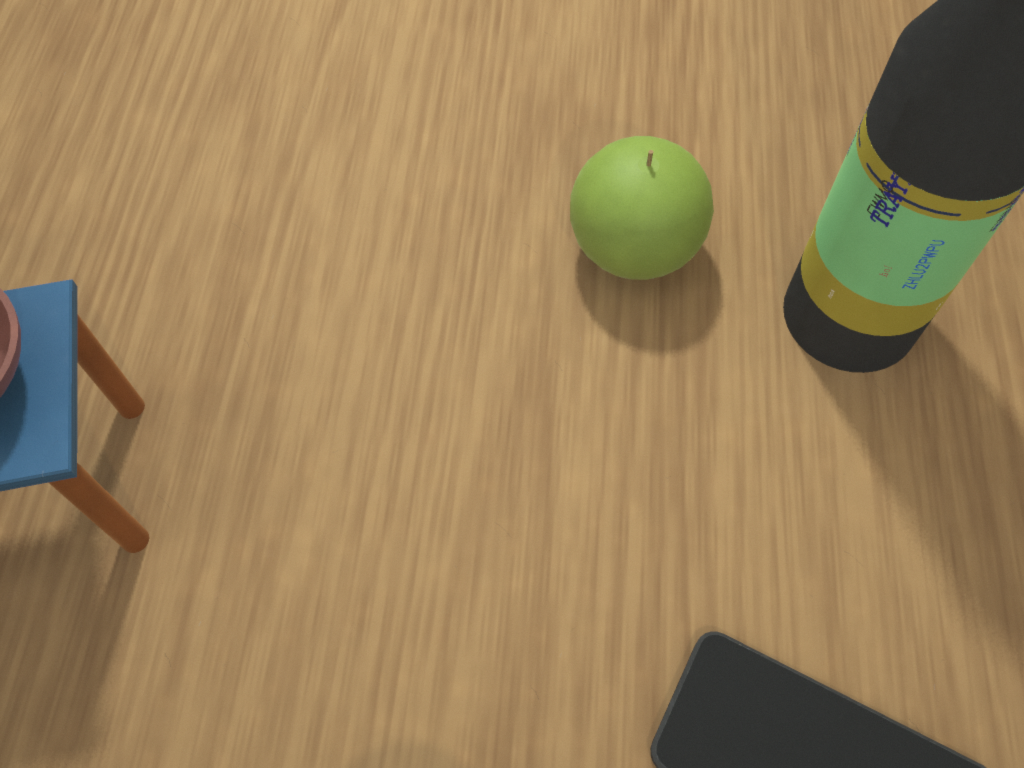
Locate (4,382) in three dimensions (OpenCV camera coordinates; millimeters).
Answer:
(-204, -1, 389)

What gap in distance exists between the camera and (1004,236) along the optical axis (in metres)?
0.58

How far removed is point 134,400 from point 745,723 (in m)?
0.35

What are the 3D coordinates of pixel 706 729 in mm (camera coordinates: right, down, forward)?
(89, 158, 441)

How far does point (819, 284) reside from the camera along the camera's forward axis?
0.50m

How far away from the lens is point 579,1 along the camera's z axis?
0.68 m

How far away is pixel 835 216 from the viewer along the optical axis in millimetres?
465

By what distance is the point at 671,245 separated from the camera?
516 mm

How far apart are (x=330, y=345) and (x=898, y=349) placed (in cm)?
31.1

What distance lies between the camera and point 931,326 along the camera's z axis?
0.55 meters

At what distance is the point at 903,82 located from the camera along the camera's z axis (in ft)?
1.26

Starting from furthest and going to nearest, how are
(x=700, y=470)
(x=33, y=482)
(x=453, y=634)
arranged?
(x=700, y=470) > (x=453, y=634) > (x=33, y=482)

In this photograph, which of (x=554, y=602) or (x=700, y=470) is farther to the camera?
(x=700, y=470)

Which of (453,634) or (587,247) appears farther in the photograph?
(587,247)

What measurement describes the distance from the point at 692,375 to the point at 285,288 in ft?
0.79

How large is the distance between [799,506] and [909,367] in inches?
4.30

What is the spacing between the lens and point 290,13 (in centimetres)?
67.2

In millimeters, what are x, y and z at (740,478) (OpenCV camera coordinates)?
(120, 50, 508)

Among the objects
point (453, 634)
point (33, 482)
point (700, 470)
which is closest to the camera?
point (33, 482)

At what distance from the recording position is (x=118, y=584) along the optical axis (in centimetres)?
48.3

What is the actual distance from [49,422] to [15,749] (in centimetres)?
16.2
